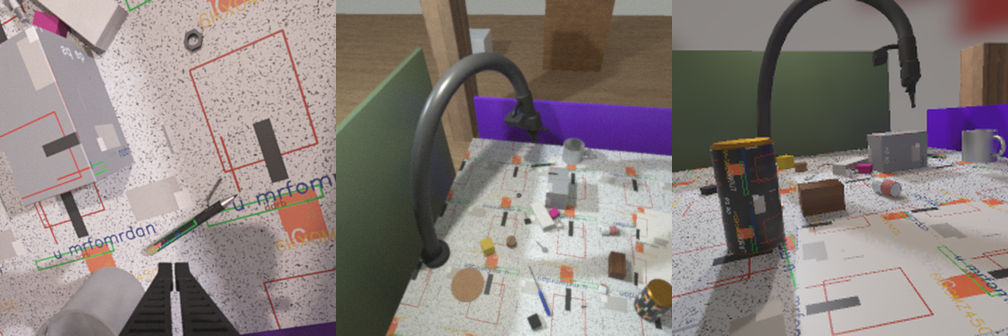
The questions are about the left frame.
**What is the distance between the pen at 190,225 and the mug at 99,301, measured point to point?**
11.6 cm.

**Find the depth of the bolt at 212,192.**
28.8 cm.

**Let me know the depth of the pen at 190,225.**
29.4 cm.

**Find the distance between the box at 48,113 and the camera.**
21.9 cm.

**Please tell me the depth of the point at 298,210 as seen from the camera.**
27.7 cm.

**What's the depth to the point at 21,168?**
23.5 cm.

**How far off is the nut at 187,37 from whoever took this picture?**
26.2 cm.

**Distance of the mug at 99,301 from the lens?**
28.0 cm.

